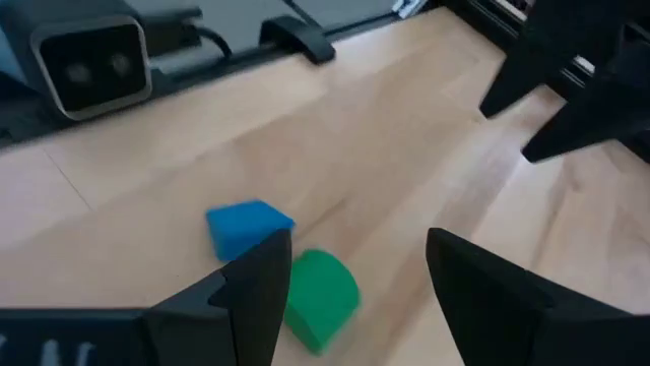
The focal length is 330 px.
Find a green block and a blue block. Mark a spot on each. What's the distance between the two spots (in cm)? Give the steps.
Green block: pixel (323, 290), depth ≈ 13.6 cm
Blue block: pixel (242, 223), depth ≈ 14.3 cm
Difference across the image ≈ 4.5 cm
Depth difference = 14.3 - 13.6 = 0.7 cm
Distance = sqrt(difference across the image^2 + depth difference^2) = sqrt(4.5^2 + 0.7^2) = 4.6 cm
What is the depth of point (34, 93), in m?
0.16
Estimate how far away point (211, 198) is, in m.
0.16
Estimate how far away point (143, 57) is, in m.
0.16
